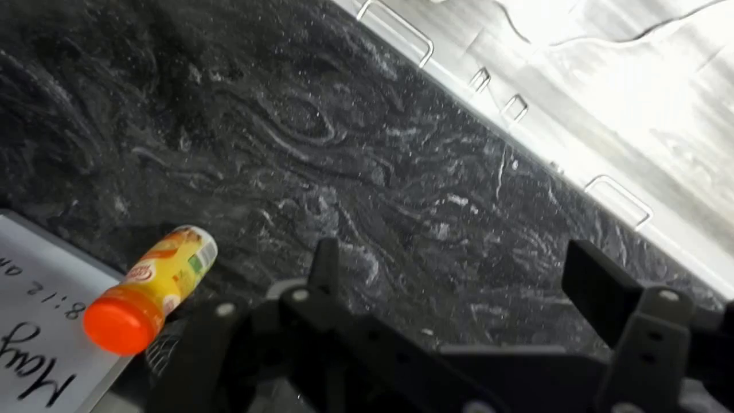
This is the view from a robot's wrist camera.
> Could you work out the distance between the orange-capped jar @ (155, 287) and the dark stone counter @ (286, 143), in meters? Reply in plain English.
Measured point to point, the orange-capped jar @ (155, 287) and the dark stone counter @ (286, 143) are 0.206m apart.
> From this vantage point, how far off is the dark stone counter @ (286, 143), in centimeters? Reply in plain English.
The depth of the dark stone counter @ (286, 143) is 47.0cm.
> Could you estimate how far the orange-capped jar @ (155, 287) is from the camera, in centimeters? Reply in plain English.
Measured from the camera, the orange-capped jar @ (155, 287) is 44.4cm away.
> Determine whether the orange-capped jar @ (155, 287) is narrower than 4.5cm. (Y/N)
N.
